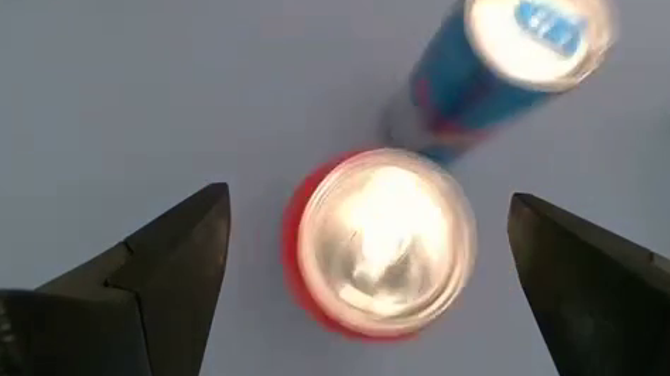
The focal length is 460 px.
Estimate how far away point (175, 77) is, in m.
0.302
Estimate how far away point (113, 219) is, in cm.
27.1
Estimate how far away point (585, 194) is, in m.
0.309
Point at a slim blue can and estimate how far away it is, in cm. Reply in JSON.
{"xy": [519, 36], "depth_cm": 15.8}
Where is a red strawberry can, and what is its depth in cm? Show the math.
Location: (373, 239)
Edge pixels: (385, 149), (385, 338)
Span in the image = 338 − 149 = 189 px
Real span ≈ 5.9 cm
Distance from the camera = focal length × real span ÷ span in the image = 460 × 5.9 ÷ 189 = 14.4 cm
